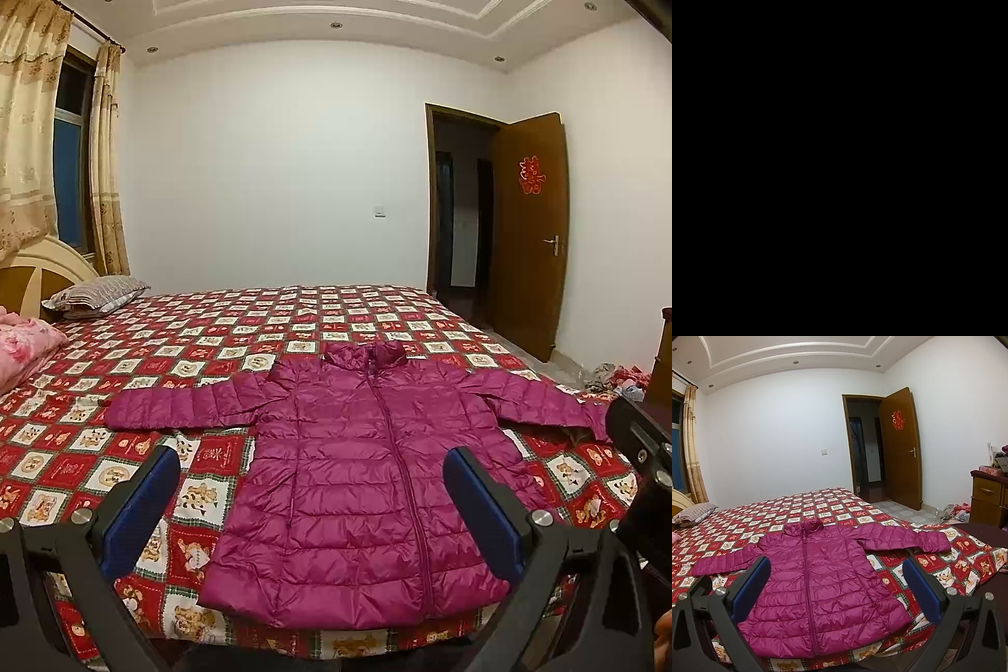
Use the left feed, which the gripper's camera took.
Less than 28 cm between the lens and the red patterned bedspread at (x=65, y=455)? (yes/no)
No

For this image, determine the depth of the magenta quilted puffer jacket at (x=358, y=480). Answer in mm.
382 mm

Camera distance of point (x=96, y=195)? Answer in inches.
56.3 in

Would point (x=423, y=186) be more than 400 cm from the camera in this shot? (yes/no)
No

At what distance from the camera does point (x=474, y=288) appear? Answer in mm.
4122 mm

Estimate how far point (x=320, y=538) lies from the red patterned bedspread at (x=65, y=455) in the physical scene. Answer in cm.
44.0 cm

